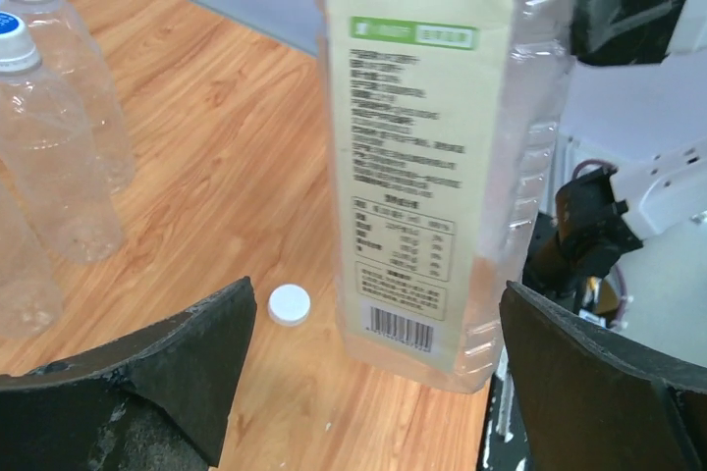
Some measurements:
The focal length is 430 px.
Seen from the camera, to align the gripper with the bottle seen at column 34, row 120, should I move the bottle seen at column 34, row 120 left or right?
right
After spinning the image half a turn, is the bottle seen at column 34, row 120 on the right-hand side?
yes
